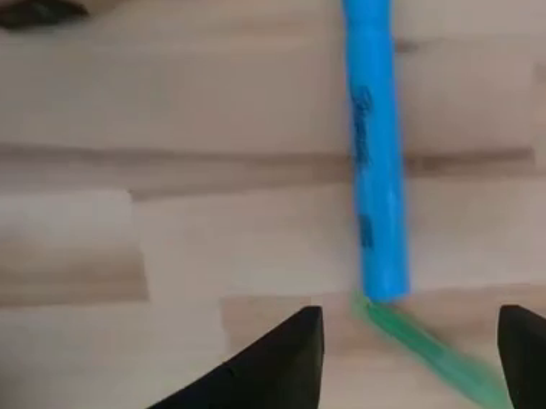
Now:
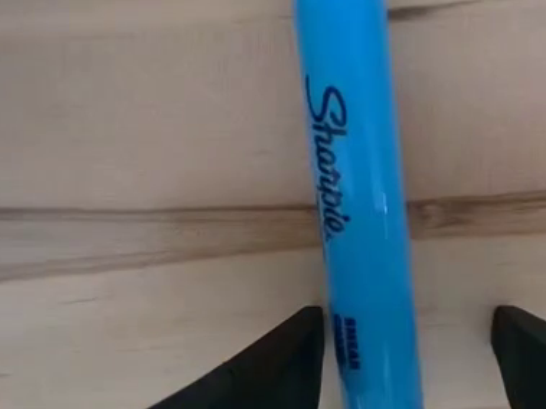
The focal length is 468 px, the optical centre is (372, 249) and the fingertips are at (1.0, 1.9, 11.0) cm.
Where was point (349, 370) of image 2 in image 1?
[367, 249]
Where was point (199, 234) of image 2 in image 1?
[281, 171]
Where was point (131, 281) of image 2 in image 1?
[239, 199]
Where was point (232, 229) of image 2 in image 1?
[302, 169]
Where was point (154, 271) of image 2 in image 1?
[254, 193]
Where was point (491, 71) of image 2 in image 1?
[452, 81]
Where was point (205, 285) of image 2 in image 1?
[284, 203]
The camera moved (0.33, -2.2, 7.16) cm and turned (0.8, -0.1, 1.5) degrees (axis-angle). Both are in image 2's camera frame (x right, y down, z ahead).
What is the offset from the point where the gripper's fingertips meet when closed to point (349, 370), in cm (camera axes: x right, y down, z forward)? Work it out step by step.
In image 1: (367, 249)
Lens distortion: small
Without the rotation = (367, 249) rotated by (-0.8, 0.1, -1.5) degrees = (368, 256)
Parallax in y = 256 - 370 = -114 px
Pixels from centre = 256 - 249 = 7 px
Depth = (focal length · move down - pixels from centre · move ahead) / parallax = (468 · (-2.2) - 7 · 7.16) / (-114) = (-1029.6 - 50.12) / (-114) = -1079.72 / (-114) = 9.5 cm
Right of the camera = (x - centre x) · depth / focal length = (349 - 372) · 9.5 / 468 = -0.5 cm
Down from the camera = (y - centre y) · depth / focal length = (370 - 249) · 9.5 / 468 = 2.5 cm
From the fingertips = (right, down, depth) - fingertips = (-0.5, 2.5, 9.5) - (1.0, 1.9, 11.0) = (-1.5, 0.6, -1.5) cm
Is that point where the fingertips would close? yes
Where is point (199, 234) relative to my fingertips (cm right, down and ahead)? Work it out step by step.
In image 1: (281, 171)
Lens distortion: small
Without the rotation = (281, 171) rotated by (-0.8, 0.1, -1.5) degrees = (280, 180)
Parallax in x = 280 - 199 = 81 px
Pixels from centre = 280 - 372 = -92 px
Depth = (focal length · move right - pixels from centre · move ahead) / parallax = (468 · 0.33 - (-92) · 7.16) / 81 = (154.44 - (-658.72)) / 81 = 813.16 / 81 = 10.0 cm
Right of the camera = (x - centre x) · depth / focal length = (199 - 372) · 10.0 / 468 = -3.7 cm
Down from the camera = (y - centre y) · depth / focal length = (234 - 249) · 10.0 / 468 = -0.3 cm
From the fingertips = (right, down, depth) - fingertips = (-3.7, -0.3, 10.0) - (1.0, 1.9, 11.0) = (-4.7, -2.2, -1.0) cm
Is that point where the fingertips would close? no
